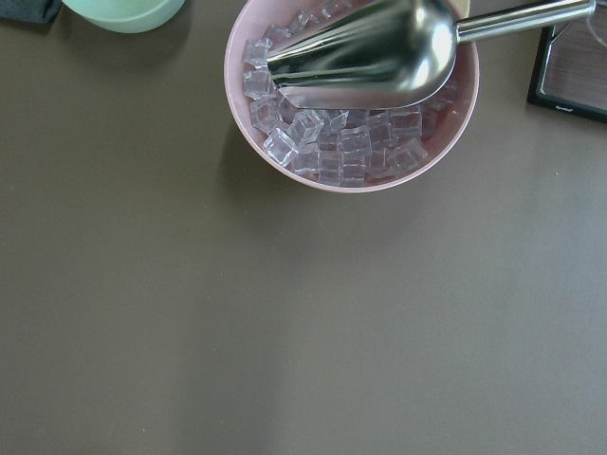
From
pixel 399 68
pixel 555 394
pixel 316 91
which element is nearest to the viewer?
pixel 399 68

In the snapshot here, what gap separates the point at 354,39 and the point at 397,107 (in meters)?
0.063

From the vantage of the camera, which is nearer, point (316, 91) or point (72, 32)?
point (316, 91)

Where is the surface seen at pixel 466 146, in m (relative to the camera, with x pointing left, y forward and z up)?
(-0.158, 0.429, 0.078)

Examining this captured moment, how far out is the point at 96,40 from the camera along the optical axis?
44.8 cm

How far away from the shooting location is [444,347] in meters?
0.403

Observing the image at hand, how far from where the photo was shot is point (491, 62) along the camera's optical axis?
440 mm

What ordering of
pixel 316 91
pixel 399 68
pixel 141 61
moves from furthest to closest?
pixel 141 61, pixel 316 91, pixel 399 68

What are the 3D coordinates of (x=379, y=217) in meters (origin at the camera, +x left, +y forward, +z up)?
(-0.072, 0.420, 0.008)

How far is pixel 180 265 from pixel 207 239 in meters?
0.035

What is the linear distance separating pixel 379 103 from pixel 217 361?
26.7cm

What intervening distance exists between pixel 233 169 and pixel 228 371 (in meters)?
0.190

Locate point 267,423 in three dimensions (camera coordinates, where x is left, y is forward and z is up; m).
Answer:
(0.033, 0.395, -0.178)

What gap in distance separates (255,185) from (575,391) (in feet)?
1.150

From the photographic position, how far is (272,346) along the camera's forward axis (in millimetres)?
404

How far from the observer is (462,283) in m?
0.410

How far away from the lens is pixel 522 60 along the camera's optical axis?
1.445 ft

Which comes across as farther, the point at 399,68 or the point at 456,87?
the point at 456,87

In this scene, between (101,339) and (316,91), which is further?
(101,339)

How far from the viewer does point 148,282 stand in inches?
16.27

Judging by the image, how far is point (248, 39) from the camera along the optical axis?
1.202 ft

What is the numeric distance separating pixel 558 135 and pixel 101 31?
1.545ft

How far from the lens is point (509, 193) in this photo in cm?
42.2
